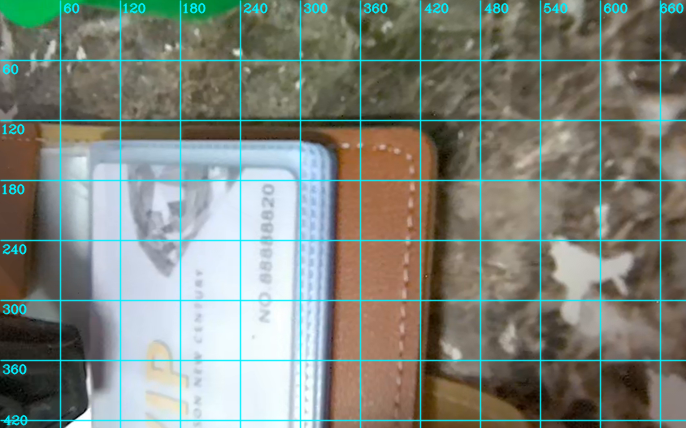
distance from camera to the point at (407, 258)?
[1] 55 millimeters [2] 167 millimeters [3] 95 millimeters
3
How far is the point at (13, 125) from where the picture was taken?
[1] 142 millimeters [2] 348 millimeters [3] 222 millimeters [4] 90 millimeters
1
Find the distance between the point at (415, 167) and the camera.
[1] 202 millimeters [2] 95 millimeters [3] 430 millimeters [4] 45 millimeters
2
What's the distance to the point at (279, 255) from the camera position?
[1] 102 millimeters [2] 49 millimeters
1
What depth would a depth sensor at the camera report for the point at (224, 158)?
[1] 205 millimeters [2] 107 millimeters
2
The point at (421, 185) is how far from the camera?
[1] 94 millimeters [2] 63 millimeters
1
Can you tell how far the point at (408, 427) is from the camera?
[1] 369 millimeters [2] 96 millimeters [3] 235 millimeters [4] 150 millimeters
2
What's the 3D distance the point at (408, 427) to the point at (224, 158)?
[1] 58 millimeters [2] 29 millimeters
1
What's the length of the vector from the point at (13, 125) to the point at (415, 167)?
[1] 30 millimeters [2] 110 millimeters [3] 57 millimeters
2
